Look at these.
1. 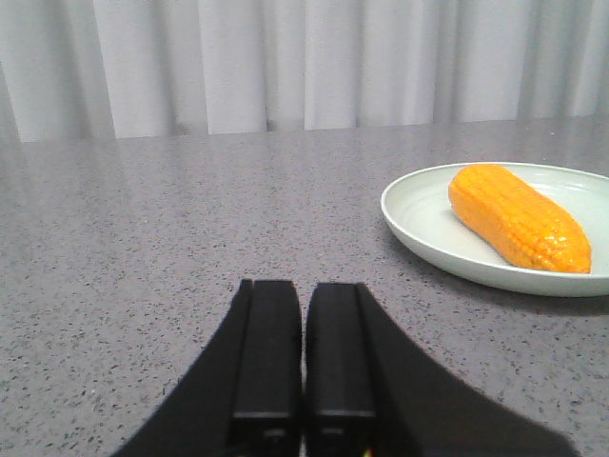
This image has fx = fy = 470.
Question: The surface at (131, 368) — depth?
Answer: roughly 231 millimetres

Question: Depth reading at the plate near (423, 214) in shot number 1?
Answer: roughly 375 millimetres

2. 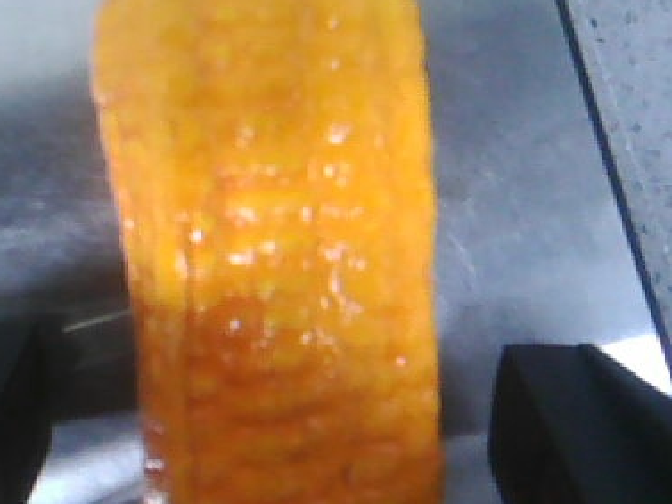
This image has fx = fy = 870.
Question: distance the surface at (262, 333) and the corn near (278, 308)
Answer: roughly 3 millimetres

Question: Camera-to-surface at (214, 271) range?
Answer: roughly 95 millimetres

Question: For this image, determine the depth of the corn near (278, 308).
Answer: roughly 95 millimetres

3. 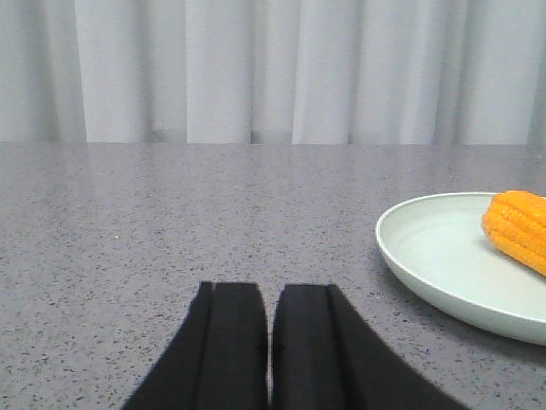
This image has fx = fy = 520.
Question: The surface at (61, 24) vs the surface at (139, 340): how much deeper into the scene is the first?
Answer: roughly 404 millimetres

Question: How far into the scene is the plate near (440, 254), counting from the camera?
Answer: roughly 368 millimetres

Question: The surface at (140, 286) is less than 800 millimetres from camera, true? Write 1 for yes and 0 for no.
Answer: 1

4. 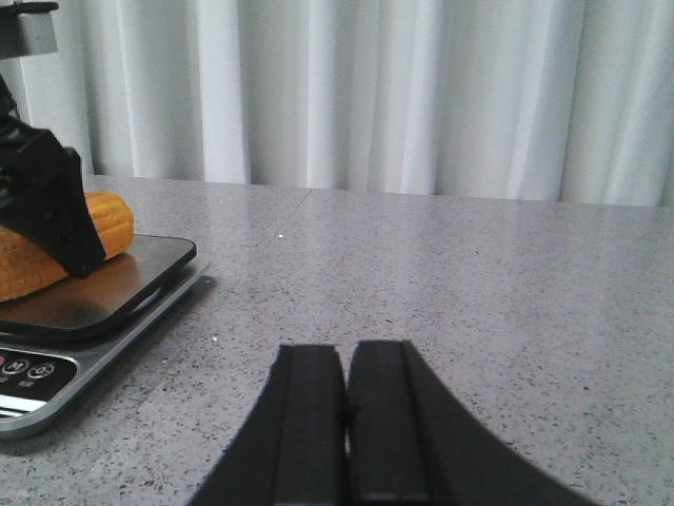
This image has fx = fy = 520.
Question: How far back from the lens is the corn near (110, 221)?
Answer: roughly 354 millimetres

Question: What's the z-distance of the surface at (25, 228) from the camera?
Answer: roughly 284 millimetres

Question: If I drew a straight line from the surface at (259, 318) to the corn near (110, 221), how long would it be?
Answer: roughly 121 millimetres

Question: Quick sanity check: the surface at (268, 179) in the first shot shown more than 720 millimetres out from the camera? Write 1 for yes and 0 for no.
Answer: 0

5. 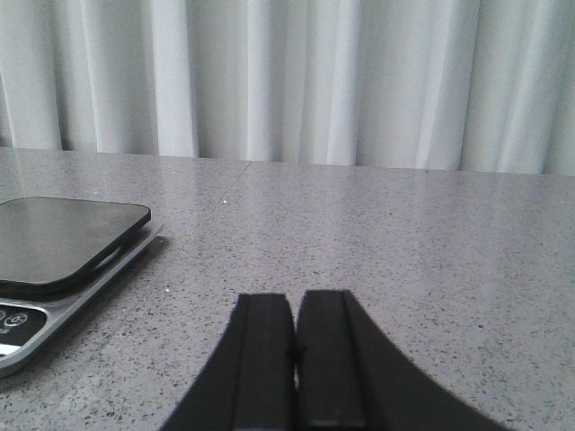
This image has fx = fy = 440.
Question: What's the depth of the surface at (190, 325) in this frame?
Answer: roughly 300 millimetres

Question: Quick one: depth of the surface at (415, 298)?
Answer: roughly 337 millimetres

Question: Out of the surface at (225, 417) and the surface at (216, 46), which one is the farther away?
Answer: the surface at (216, 46)

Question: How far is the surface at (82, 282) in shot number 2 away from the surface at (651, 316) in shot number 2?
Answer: roughly 90 millimetres

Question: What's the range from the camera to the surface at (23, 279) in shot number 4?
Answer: roughly 308 millimetres

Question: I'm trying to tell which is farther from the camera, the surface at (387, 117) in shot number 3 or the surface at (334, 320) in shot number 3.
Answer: the surface at (387, 117) in shot number 3

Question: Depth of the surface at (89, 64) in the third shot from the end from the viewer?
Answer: roughly 679 millimetres

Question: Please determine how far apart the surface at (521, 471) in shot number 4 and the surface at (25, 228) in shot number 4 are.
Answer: roughly 291 millimetres

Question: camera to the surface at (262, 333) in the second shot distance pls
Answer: roughly 95 millimetres

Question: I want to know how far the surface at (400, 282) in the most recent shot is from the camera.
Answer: roughly 358 millimetres

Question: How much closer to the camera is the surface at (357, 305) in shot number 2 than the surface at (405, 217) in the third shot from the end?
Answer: 299 millimetres

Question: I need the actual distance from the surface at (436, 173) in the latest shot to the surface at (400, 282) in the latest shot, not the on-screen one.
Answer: roughly 364 millimetres

